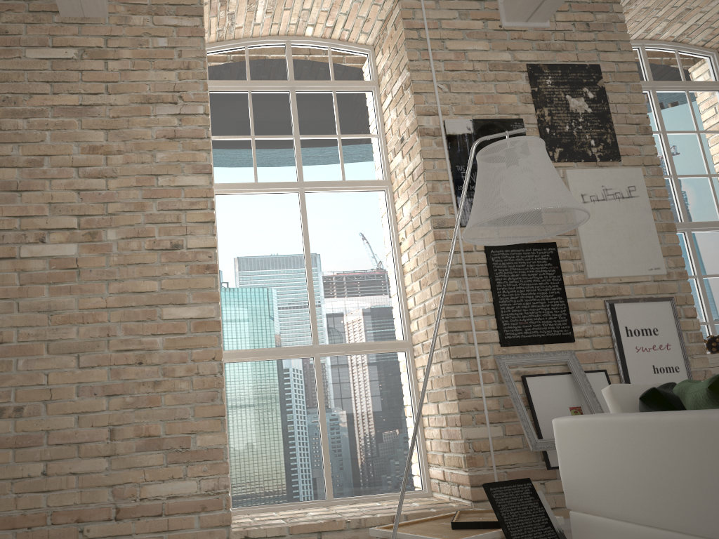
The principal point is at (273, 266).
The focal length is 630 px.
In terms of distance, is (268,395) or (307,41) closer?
(268,395)

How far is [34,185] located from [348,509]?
2.84 meters

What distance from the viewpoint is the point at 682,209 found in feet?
17.2

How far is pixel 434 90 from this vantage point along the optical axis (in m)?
4.42

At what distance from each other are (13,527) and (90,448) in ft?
1.83

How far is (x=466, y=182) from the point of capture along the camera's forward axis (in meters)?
2.44

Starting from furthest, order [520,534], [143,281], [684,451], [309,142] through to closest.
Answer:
1. [309,142]
2. [143,281]
3. [520,534]
4. [684,451]

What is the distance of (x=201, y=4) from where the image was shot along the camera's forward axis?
4372mm

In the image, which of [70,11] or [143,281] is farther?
[70,11]

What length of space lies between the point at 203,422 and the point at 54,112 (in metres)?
2.18

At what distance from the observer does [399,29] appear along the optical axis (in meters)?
4.61

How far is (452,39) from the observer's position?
15.0ft

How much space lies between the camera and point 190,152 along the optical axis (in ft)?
13.4

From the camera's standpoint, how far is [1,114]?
3.97 m

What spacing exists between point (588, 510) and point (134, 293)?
103 inches

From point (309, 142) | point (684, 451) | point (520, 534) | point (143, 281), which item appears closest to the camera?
point (684, 451)

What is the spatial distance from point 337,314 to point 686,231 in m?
3.06

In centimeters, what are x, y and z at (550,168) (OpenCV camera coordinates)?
(100, -35, 226)

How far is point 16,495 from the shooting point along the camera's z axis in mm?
3436

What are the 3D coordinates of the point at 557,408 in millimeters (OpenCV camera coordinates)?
(1757, 878, 3874)

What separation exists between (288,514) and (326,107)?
3090 millimetres

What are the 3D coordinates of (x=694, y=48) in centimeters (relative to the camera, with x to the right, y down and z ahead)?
(380, -197, 565)

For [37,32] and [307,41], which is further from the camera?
[307,41]
